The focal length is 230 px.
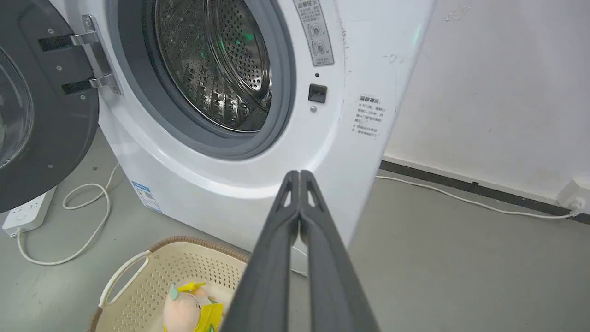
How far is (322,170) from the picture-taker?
33.1 cm

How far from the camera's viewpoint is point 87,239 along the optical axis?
2.089 ft

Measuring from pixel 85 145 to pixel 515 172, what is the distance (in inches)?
47.18

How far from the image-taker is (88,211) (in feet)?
2.323

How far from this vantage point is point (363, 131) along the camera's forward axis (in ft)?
0.894

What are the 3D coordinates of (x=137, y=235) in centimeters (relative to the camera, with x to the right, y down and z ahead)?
(-46.0, 21.6, 65.2)

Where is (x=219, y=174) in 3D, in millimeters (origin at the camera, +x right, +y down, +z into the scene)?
(-153, 23, 469)

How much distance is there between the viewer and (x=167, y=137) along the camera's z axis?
475 mm

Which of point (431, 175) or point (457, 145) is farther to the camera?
point (431, 175)

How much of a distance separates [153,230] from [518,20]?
1.145 metres

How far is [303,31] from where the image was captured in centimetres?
25.3

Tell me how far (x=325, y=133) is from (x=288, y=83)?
3.29 inches

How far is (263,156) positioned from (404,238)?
0.546 m

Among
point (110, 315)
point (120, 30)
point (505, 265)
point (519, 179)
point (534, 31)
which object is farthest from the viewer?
point (519, 179)

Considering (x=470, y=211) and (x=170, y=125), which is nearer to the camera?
(x=170, y=125)

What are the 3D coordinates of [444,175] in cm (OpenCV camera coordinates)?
(56.3, 4.9, 82.8)

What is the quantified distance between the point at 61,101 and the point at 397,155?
3.115ft

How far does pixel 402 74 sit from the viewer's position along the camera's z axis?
0.731 feet

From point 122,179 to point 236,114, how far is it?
0.626 meters

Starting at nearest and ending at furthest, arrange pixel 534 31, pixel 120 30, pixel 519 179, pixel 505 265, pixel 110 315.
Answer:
pixel 120 30, pixel 110 315, pixel 534 31, pixel 505 265, pixel 519 179

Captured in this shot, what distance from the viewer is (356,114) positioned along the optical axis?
264mm

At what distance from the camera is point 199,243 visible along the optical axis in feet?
1.577

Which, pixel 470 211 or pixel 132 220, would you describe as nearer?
pixel 132 220
